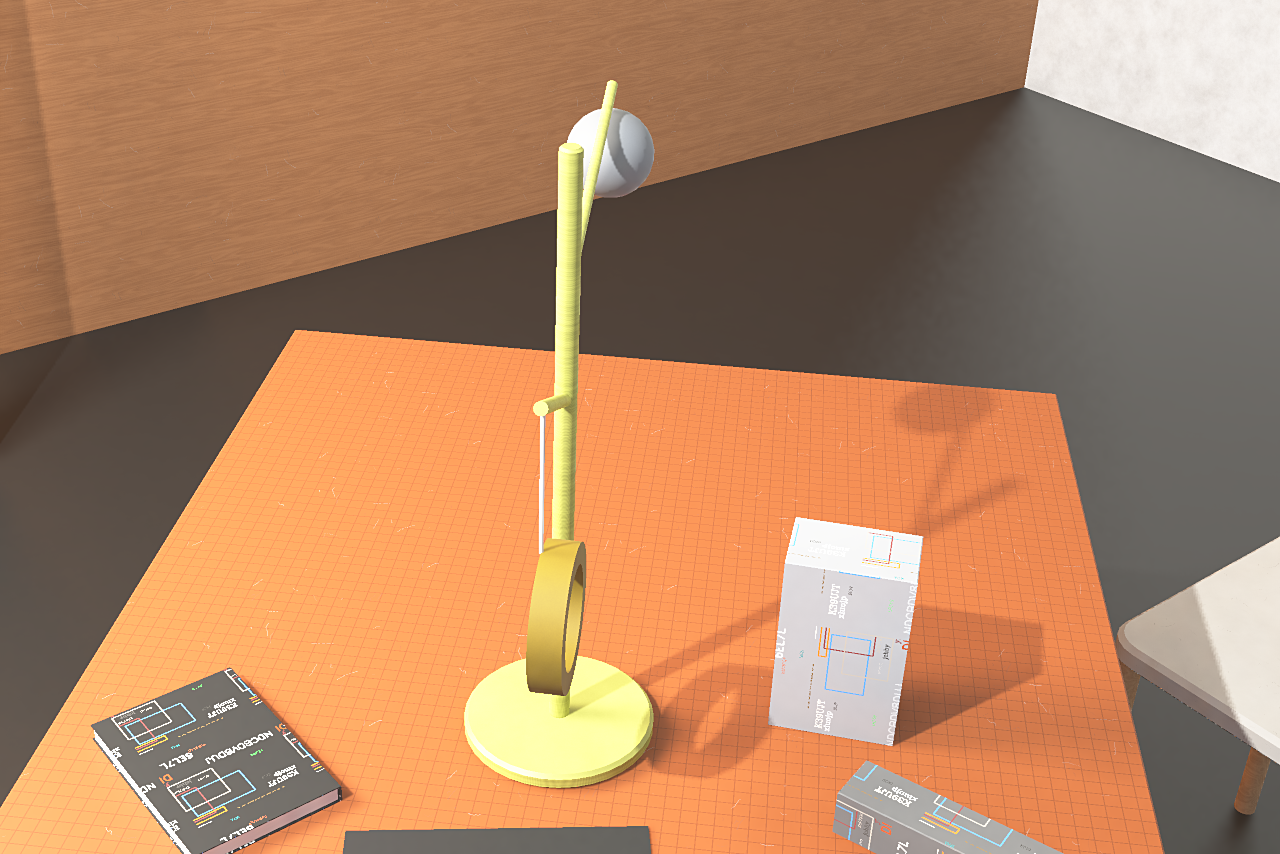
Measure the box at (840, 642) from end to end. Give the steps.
True size ≈ 17.2 cm
Edge pixels: (826, 734), (858, 527)
Size in pixels = √((858 - 826)² + (734 - 527)²) = 209 px
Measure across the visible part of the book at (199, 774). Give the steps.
True size ≈ 12.5 cm
Edge pixels: (150, 813), (275, 716)
Size in pixels = √((275 - 150)² + (813 - 716)²) = 158 px
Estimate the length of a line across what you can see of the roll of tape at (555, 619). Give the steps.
True size ≈ 10.4 cm
Edge pixels: (547, 693), (564, 540)
Size in pixels = √((564 - 547)² + (693 - 540)²) = 154 px
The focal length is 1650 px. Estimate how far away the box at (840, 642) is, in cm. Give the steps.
Distance = focal length × true size / size in pixels = 1650 × 17.2 / 209 = 135.8 cm
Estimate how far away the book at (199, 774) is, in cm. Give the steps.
Distance = focal length × true size / size in pixels = 1650 × 12.5 / 158 = 130.5 cm
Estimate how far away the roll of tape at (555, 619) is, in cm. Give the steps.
Distance = focal length × true size / size in pixels = 1650 × 10.4 / 154 = 111.4 cm
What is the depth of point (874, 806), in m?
1.20
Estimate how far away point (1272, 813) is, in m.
2.26
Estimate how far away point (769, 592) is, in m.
1.48
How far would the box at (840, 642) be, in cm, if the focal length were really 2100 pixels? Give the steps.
Distance = focal length × true size / size in pixels = 2100 × 17.2 / 209 = 172.8 cm
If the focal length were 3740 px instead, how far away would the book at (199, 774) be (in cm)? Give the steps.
Distance = focal length × true size / size in pixels = 3740 × 12.5 / 158 = 295.9 cm
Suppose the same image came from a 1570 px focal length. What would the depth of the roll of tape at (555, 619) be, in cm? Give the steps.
Distance = focal length × true size / size in pixels = 1570 × 10.4 / 154 = 106.0 cm
